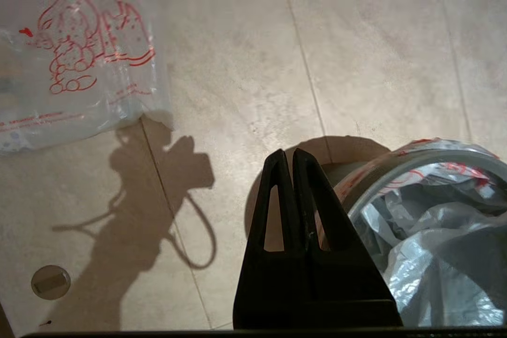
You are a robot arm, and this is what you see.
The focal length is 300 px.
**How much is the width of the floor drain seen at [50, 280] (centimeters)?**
5.9 centimeters

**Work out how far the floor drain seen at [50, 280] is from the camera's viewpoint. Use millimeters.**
504 millimeters

